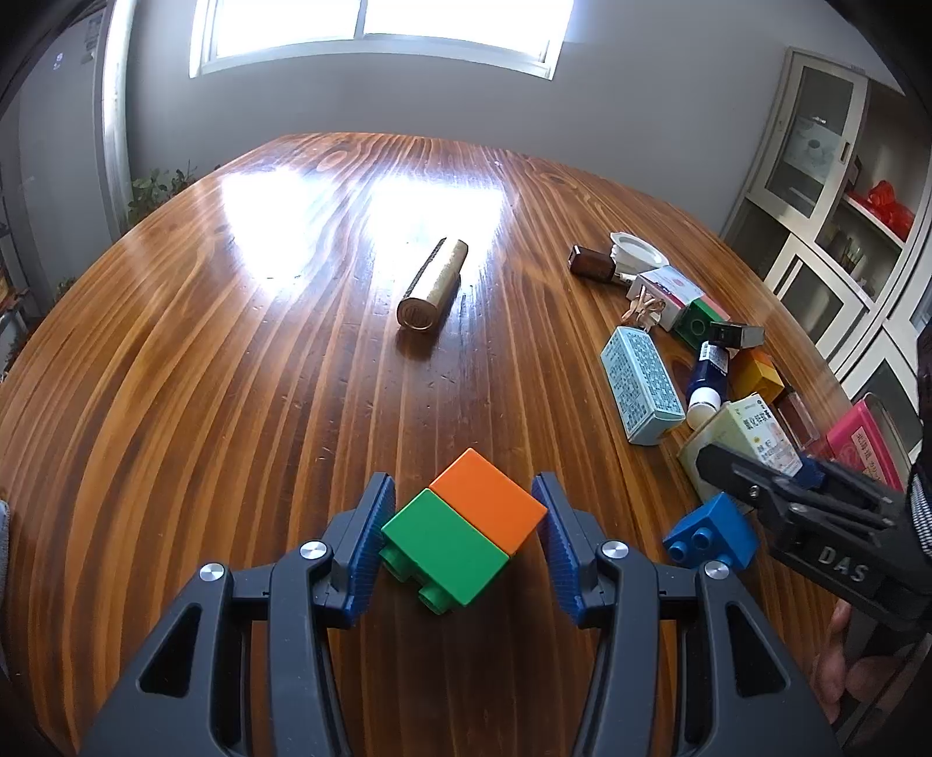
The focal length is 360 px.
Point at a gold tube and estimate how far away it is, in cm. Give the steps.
Location: (434, 286)
Edges: (416, 274), (452, 294)
Size in the image = sqrt((452 - 416)^2 + (294 - 274)^2) = 41 px
Real size ≈ 2.3 cm
Depth = focal length * real size / size in the image = 360 * 2.3 / 41 = 20.2 cm
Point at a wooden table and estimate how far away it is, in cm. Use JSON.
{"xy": [233, 361], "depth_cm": 15.6}
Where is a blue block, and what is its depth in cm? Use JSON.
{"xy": [711, 539], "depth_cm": 10.6}
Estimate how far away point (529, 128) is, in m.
0.984
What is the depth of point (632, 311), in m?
0.238
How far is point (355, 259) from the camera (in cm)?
23.3
